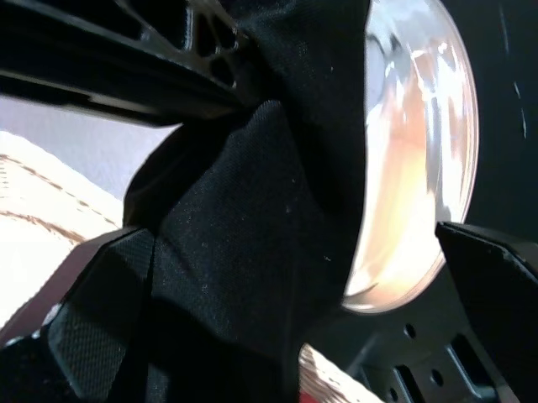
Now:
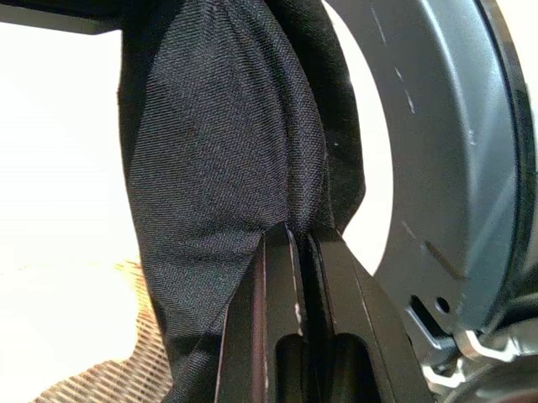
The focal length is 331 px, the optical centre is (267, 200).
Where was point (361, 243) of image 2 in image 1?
[413, 267]
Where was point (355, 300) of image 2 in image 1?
on the gripper
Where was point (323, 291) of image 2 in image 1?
on the gripper
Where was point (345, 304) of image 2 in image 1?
on the gripper
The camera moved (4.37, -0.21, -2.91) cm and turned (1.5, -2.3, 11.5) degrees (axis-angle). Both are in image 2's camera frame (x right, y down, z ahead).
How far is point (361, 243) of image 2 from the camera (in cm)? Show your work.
Same point in image 1: (413, 267)
Lens distortion: small
With the camera's turn undone = (413, 267) rotated by (-1.5, 2.3, -11.5) degrees = (441, 245)
Parallax in x = 441 − 361 = 80 px
Pixels from centre = 441 − 267 = 174 px
Depth = (focal length × move right − pixels from centre × move ahead) / parallax = (331 × 4.37 − 174 × (-2.91)) / 80 = (1446.47 − (-506.34)) / 80 = 1952.81 / 80 = 24.4 cm
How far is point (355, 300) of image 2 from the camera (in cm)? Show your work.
Same point in image 1: it moves with the camera, so can't triangulate
Depth by eye ≈ 7.4 cm
